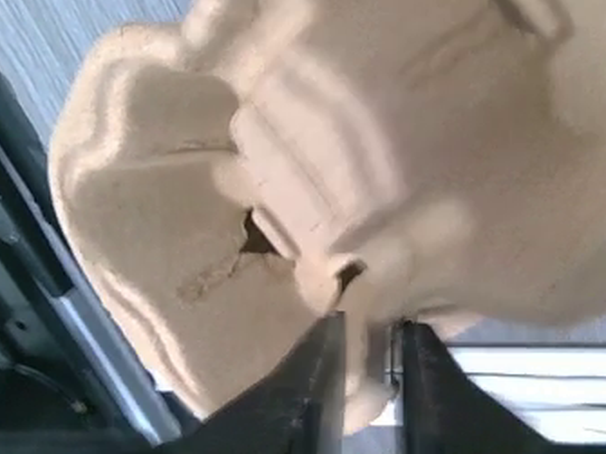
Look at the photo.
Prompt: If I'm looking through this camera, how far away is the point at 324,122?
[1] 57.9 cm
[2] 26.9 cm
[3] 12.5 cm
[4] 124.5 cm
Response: 3

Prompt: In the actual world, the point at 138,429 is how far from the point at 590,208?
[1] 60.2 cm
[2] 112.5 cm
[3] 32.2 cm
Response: 3

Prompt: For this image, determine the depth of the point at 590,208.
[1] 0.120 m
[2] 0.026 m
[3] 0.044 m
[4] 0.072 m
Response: 1

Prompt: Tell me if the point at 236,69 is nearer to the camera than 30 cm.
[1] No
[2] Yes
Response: 2

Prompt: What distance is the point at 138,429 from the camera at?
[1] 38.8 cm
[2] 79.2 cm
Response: 1

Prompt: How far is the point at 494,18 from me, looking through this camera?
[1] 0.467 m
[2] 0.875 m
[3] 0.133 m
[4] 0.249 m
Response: 3

